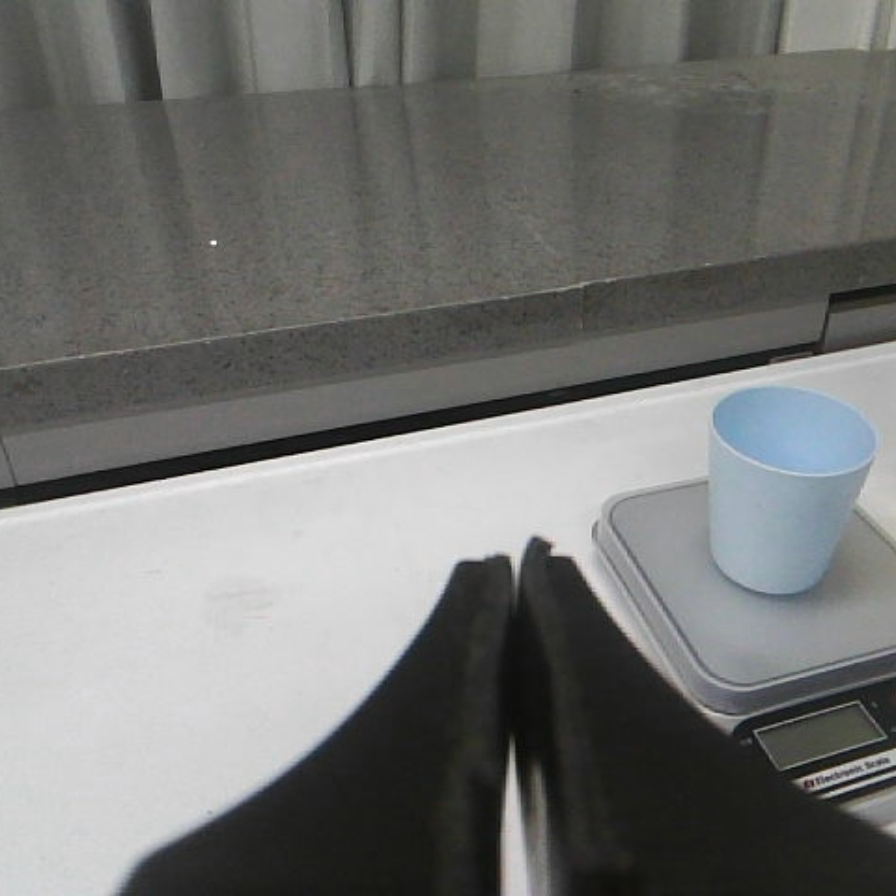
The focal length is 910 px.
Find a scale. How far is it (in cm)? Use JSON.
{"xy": [850, 682], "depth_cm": 42.4}
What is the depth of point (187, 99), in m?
1.053
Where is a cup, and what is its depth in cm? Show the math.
Location: (792, 448)
Endpoints: (788, 593), (794, 390)
Size in pixels = sqrt((794 - 788)**2 + (593 - 390)**2) = 203 px
Physical size ~ 10.1 cm
Depth = focal length * physical size / size in pixels = 910 * 10.1 / 203 = 45.3 cm
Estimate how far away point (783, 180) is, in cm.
80.8
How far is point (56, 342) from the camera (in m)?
0.551
